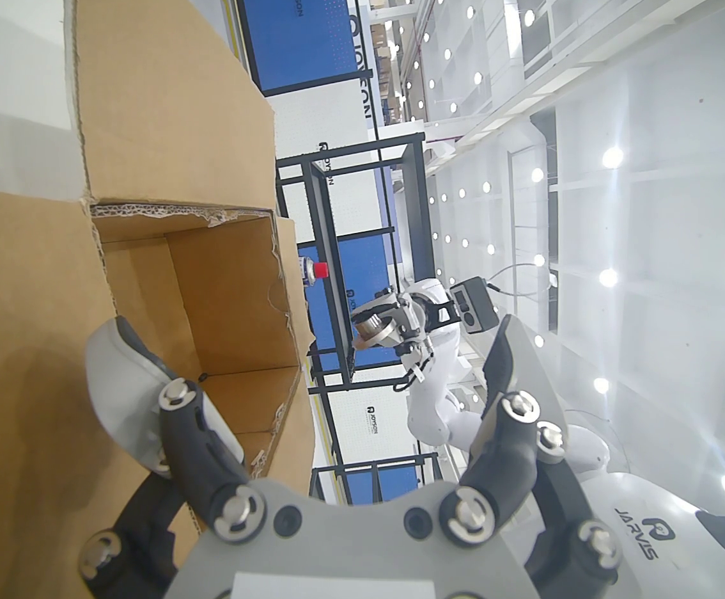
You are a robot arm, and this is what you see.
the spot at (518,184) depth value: 531 cm
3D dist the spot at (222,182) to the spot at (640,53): 545 cm
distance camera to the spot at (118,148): 13 cm
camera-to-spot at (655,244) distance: 370 cm
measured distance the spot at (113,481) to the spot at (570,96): 596 cm
